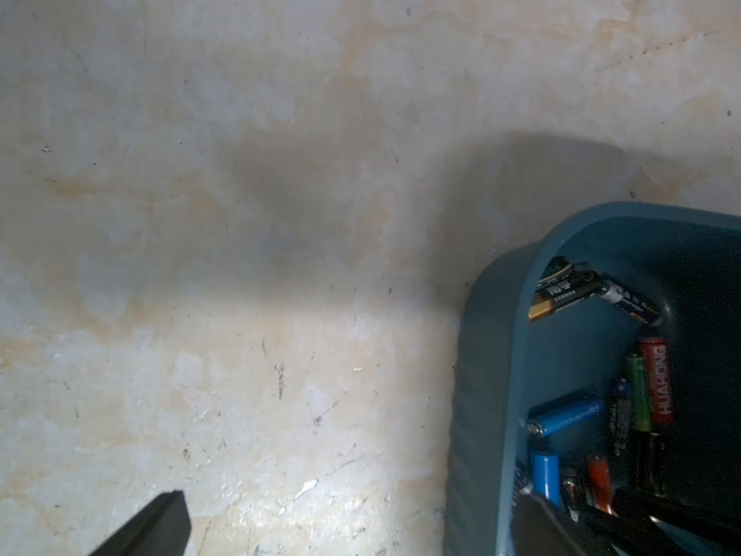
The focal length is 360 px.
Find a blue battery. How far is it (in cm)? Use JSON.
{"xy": [554, 420], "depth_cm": 19.9}
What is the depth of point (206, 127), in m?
0.169
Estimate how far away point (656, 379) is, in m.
0.209
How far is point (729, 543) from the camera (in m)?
0.143
